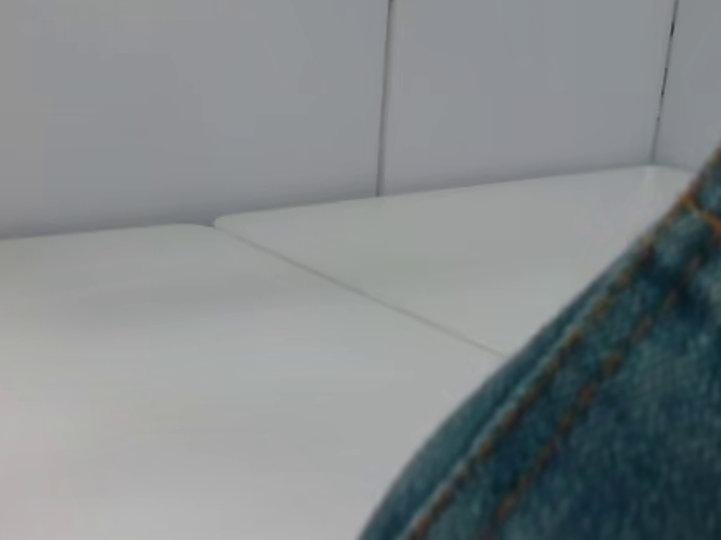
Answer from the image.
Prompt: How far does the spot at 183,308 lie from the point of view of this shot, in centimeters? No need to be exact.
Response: 58 cm

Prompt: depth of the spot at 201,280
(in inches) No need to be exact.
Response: 25 in

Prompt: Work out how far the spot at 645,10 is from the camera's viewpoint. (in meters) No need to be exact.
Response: 0.99 m

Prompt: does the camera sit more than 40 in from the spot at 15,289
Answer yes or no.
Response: no

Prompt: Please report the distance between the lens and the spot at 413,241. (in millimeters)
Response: 747 mm

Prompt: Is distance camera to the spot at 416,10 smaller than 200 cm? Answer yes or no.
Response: yes

